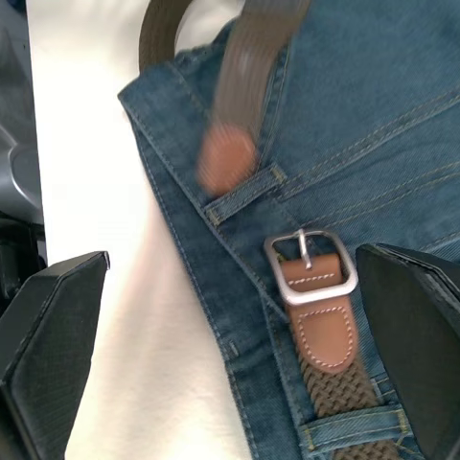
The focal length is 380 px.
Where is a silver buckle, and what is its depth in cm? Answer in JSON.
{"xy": [293, 297], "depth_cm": 17.3}
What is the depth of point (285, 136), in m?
0.23
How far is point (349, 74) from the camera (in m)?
0.24
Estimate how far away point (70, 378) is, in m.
0.07
